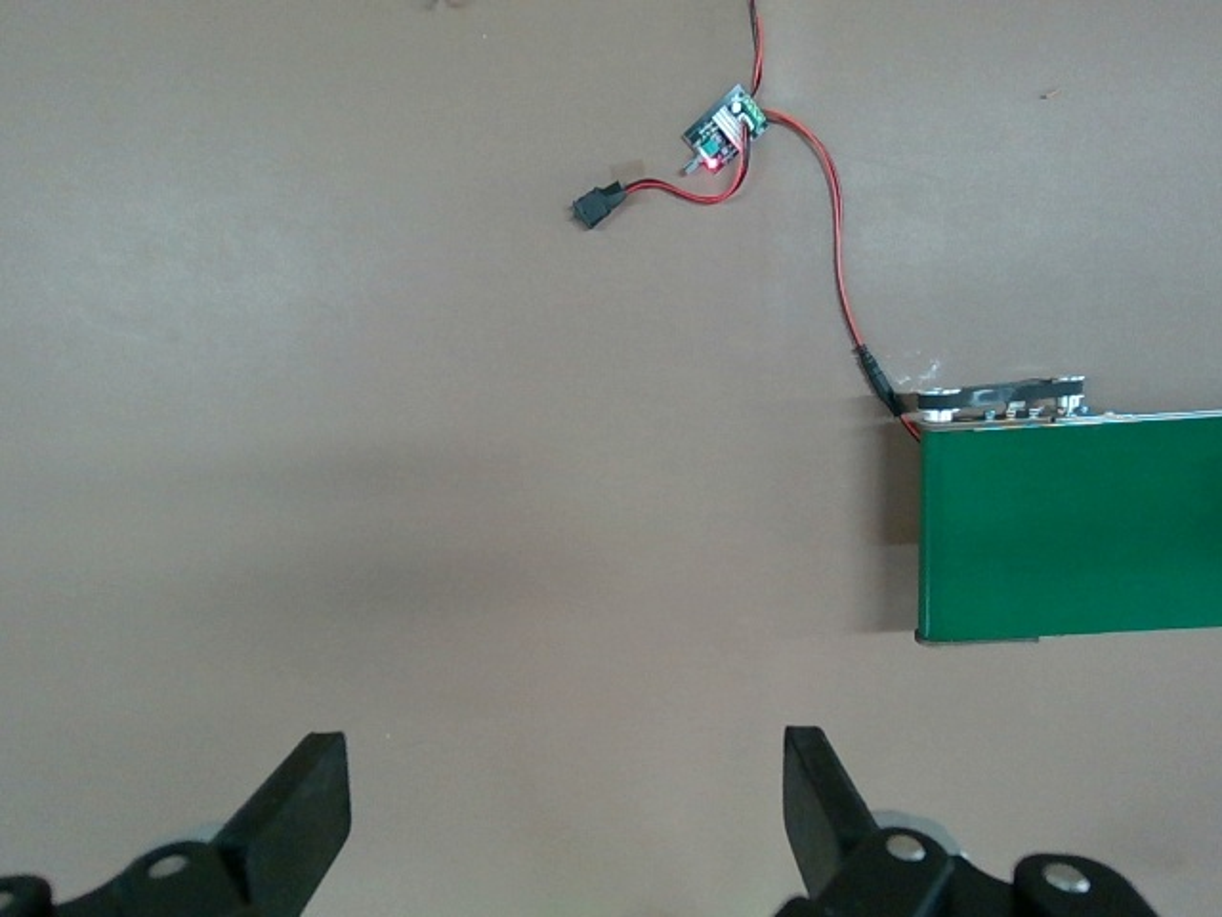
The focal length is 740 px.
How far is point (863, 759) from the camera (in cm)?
61.2
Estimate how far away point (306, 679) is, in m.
0.614
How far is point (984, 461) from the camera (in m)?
0.491
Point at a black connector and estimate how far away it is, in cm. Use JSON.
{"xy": [592, 209], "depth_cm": 52.2}
